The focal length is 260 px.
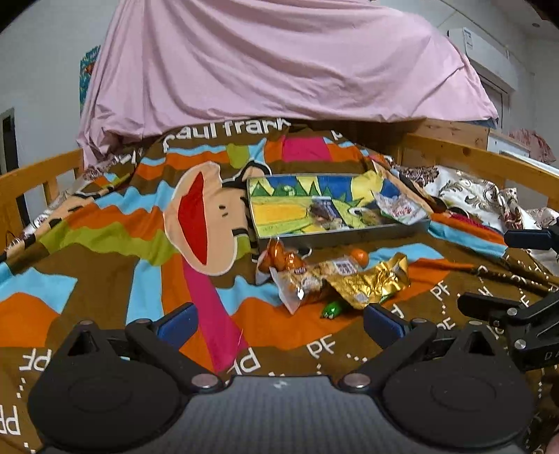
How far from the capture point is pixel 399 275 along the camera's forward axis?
29.3 cm

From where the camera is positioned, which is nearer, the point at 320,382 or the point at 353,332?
the point at 320,382

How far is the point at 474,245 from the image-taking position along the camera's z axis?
365mm

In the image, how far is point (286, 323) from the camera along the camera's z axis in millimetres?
263

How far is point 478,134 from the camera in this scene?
51.2cm

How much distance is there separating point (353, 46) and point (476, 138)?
47.7 centimetres

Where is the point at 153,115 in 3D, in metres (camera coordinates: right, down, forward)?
(-0.434, -0.431, 0.728)

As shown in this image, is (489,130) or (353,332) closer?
(353,332)

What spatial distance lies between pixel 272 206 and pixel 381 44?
2.234 feet

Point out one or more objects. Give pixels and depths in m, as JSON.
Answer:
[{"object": "green candy", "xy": [332, 310], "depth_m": 0.281}, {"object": "gold foil pack", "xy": [370, 283], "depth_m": 0.289}, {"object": "shallow metal tray", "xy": [349, 235], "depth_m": 0.422}, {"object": "blanket", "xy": [105, 265], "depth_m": 0.272}, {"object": "small orange ball", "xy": [360, 257], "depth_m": 0.372}, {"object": "pink sheet", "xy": [280, 63], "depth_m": 0.681}]

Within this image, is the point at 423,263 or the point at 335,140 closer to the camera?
the point at 423,263

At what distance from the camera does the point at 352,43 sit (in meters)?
0.634

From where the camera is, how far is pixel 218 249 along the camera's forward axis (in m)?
0.401

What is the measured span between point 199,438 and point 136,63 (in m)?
1.063

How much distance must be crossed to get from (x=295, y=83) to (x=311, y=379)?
32.82 inches

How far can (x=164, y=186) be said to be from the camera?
48.9 cm

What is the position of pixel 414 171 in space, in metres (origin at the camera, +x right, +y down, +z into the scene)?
(0.378, -0.199, 0.643)

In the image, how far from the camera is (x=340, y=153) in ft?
2.249
